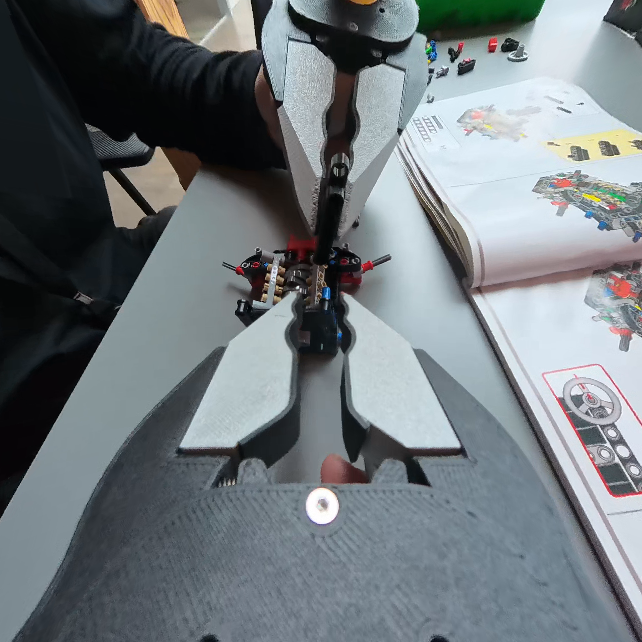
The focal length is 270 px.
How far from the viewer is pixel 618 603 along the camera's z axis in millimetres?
110

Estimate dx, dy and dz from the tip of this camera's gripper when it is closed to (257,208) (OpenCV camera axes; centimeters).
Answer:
(-6.3, -9.8, 11.5)

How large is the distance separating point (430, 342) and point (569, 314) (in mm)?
86

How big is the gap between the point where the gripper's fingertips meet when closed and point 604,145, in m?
0.29

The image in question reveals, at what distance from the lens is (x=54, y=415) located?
245 mm

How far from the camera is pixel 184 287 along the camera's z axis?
0.23 meters

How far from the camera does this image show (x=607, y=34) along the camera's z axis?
13.27 inches

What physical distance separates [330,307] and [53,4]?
0.36m

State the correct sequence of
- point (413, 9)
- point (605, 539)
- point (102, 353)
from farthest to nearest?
point (102, 353), point (413, 9), point (605, 539)

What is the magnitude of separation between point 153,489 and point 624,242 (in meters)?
0.26

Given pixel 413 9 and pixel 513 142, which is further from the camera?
pixel 513 142

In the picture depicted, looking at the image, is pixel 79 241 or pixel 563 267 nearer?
pixel 563 267

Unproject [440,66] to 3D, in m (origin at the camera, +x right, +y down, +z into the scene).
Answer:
(0.159, -0.341, 0.360)

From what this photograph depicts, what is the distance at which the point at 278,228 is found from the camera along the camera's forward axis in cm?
24.9

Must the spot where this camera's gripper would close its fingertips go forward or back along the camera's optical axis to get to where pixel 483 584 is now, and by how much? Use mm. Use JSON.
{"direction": "back", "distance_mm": 112}

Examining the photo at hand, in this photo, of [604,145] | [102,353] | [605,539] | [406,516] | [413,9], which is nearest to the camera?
[406,516]

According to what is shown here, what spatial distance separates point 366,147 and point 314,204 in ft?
0.13

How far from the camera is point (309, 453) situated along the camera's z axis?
0.15 m

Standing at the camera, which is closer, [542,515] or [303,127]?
[542,515]

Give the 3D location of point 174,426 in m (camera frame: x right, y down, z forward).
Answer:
(-0.037, 0.027, 0.068)

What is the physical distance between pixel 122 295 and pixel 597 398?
395 mm

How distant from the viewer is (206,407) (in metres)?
0.07

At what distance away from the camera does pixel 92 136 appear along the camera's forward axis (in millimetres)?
402

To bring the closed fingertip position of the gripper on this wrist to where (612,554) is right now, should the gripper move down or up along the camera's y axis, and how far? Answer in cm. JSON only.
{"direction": "down", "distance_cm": 11.3}

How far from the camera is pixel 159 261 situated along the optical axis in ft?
0.82

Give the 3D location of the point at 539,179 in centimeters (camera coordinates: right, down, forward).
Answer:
(16.9, -10.9, 20.9)

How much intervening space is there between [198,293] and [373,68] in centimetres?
19.0
